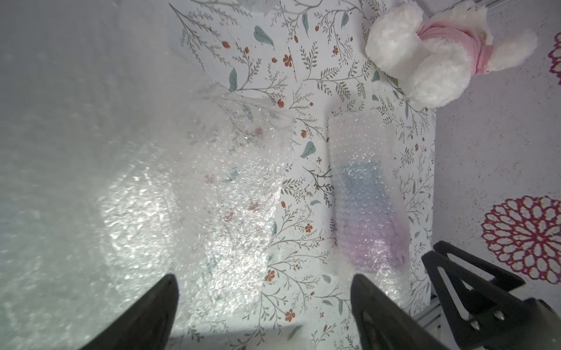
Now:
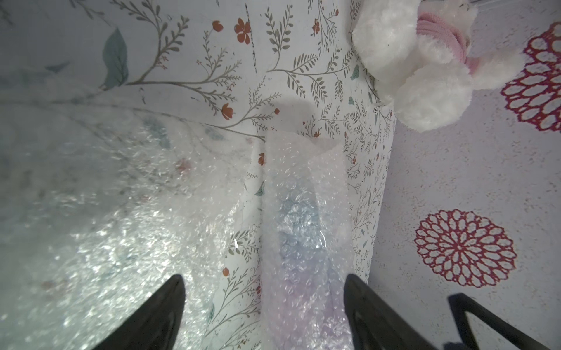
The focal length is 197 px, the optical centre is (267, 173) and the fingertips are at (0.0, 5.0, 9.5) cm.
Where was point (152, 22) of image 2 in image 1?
[246, 63]
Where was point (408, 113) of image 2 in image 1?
[417, 94]
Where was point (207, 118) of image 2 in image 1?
[270, 106]
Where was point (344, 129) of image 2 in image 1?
[371, 119]
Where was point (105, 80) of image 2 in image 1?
[229, 88]
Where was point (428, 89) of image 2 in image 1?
[427, 73]
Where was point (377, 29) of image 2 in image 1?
[381, 42]
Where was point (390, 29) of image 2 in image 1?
[390, 40]
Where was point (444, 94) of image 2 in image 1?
[441, 74]
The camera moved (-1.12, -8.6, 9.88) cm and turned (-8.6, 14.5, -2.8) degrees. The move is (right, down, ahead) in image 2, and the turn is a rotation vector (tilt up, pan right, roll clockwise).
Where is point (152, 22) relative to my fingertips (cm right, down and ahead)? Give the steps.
Same point in image 1: (246, 63)
Lens distortion: small
With the camera's turn undone = (246, 63) rotated by (8.6, -14.5, 2.8) degrees = (195, 9)
Parallax in x = 195 - 152 = 43 px
Pixels from centre = 195 - 267 = -72 px
Depth = (focal length * move right - pixels from centre * move ahead) / parallax = (197 * (-1.12) - (-72) * 9.88) / 43 = (-220.64 - (-711.36)) / 43 = 490.72 / 43 = 11.4 cm
Right of the camera ≈ -6.6 cm
Down from the camera ≈ -8.2 cm
Offset = (right, down, depth) - fingertips = (-6.6, -8.2, 11.4) - (0.0, 5.0, 9.5) = (-6.6, -13.2, 1.9) cm
Between the fingers? no
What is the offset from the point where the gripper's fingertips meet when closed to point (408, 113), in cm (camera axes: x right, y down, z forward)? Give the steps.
Same point in image 1: (417, 94)
Lens distortion: small
With the camera's turn undone = (417, 94) rotated by (8.6, -14.5, 2.8) degrees = (360, 78)
Parallax in x = 360 - 408 = -48 px
Pixels from centre = 360 - 267 = 93 px
Depth = (focal length * move right - pixels from centre * move ahead) / parallax = (197 * (-1.12) - 93 * 9.88) / (-48) = (-220.64 - 918.84) / (-48) = -1139.48 / (-48) = 23.7 cm
Right of the camera ≈ 17.2 cm
Down from the camera ≈ -6.8 cm
Offset = (right, down, depth) - fingertips = (17.2, -6.8, 23.7) - (0.0, 5.0, 9.5) = (17.2, -11.8, 14.2) cm
Between the fingers? no
